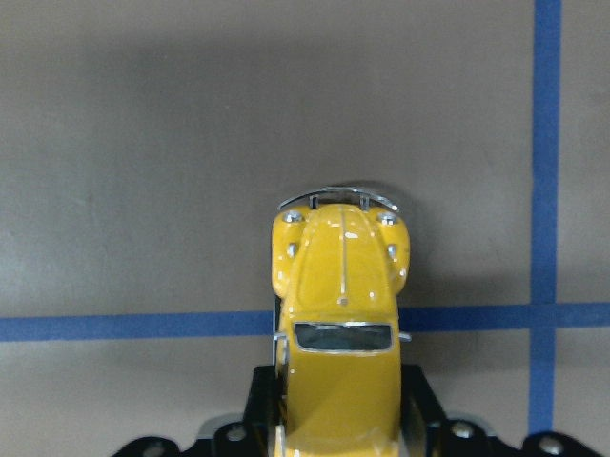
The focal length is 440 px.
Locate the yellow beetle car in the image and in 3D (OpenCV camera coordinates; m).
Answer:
(341, 324), at (0.010, 0.030, 0.138)

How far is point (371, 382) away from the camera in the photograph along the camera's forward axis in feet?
0.429

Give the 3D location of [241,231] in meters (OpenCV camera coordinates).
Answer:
(-0.027, 0.001, 0.173)

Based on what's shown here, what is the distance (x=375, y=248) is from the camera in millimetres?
145

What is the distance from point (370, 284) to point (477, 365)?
0.071 metres

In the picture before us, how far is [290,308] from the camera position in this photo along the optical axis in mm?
141

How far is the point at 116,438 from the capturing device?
0.182m

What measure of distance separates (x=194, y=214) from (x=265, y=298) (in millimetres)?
43

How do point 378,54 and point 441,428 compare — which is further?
point 378,54

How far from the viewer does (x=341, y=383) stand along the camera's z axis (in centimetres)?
13.0

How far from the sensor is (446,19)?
6.50 inches

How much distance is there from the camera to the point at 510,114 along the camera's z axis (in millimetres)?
168

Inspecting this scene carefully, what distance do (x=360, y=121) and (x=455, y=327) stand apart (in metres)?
0.090

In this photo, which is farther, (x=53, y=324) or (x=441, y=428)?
(x=53, y=324)

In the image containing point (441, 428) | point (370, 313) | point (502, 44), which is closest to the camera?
point (441, 428)

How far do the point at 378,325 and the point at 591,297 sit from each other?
0.321 feet

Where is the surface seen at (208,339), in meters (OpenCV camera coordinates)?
(-0.041, 0.045, 0.178)

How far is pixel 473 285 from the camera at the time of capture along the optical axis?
0.175 m
